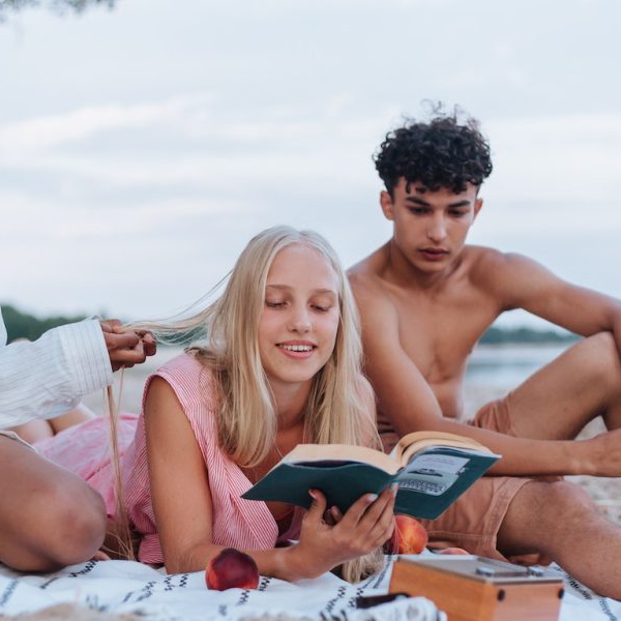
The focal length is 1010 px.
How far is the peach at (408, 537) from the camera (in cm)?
368.6
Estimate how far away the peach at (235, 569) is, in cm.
294.1
